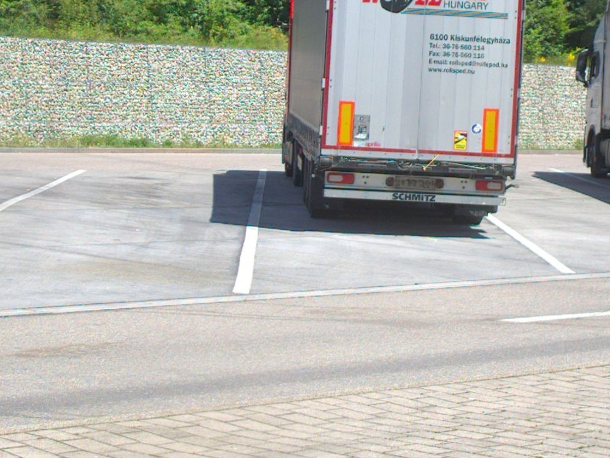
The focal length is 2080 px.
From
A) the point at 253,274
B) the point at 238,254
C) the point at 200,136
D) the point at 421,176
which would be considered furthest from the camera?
the point at 200,136

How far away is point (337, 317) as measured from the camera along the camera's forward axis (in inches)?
661

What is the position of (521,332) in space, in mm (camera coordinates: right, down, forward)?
(1606, 765, 15497)

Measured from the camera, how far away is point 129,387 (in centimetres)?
1180

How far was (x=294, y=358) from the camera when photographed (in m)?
13.5

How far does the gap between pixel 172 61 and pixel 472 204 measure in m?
25.1

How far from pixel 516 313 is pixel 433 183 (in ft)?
31.8

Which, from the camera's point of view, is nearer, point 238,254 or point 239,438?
point 239,438

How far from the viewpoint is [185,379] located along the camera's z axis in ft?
40.3

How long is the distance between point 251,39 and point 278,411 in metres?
47.8

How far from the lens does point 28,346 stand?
1408 cm

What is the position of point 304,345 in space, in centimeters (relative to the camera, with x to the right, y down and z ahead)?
(0, 79, 1443)

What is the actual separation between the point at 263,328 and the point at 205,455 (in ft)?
23.0

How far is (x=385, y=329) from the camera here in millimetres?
15429

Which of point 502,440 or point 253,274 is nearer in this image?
point 502,440

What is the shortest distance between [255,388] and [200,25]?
45755 millimetres

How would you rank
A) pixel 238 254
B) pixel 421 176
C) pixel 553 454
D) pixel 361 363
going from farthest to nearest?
1. pixel 421 176
2. pixel 238 254
3. pixel 361 363
4. pixel 553 454

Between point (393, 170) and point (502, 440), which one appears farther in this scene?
point (393, 170)

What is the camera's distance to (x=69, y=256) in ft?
71.7

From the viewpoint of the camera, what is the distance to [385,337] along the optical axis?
1524cm

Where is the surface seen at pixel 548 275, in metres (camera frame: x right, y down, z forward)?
(2.57, 0.49, 22.08)

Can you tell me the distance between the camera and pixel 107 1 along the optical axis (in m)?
54.8

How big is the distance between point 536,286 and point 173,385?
9.00m
